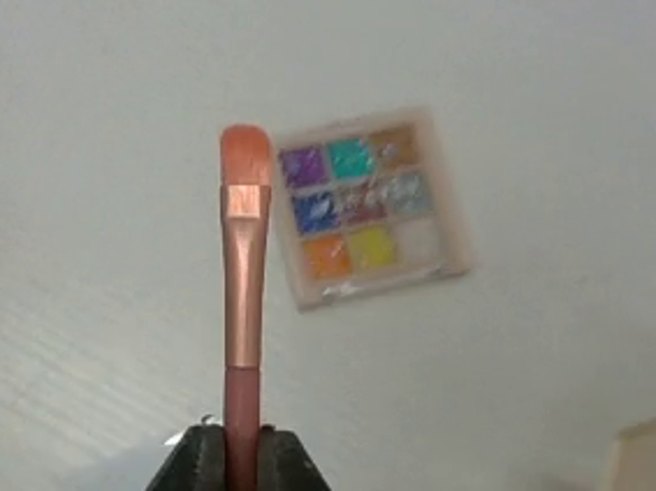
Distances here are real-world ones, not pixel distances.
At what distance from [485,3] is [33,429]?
0.848 ft

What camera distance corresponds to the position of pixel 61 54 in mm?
379

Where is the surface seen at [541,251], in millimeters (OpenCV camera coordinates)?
(84, 3, 376)

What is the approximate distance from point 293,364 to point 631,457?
13.3 centimetres

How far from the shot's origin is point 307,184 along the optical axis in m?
0.371

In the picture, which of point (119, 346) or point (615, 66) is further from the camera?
point (615, 66)

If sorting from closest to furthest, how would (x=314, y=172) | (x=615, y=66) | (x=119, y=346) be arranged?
1. (x=119, y=346)
2. (x=314, y=172)
3. (x=615, y=66)

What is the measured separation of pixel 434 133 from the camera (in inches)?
15.12

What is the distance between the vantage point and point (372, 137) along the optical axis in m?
0.380

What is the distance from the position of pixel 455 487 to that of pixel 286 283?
0.331 ft

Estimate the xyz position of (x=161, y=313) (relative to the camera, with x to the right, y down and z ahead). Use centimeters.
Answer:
(-6.5, 2.7, 35.1)

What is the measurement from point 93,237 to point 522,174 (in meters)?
0.175

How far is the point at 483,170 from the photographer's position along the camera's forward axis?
384 mm

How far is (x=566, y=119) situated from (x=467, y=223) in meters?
0.064

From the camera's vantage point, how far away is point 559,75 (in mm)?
401

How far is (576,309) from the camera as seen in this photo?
1.214 ft

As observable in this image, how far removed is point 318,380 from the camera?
349 millimetres

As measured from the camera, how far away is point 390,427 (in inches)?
13.66

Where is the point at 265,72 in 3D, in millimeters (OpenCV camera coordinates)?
(-27, -71, 386)

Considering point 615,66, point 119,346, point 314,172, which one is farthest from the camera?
point 615,66

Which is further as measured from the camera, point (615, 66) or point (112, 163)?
point (615, 66)

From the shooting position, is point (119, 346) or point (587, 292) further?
point (587, 292)

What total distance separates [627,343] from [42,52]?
26.5 centimetres
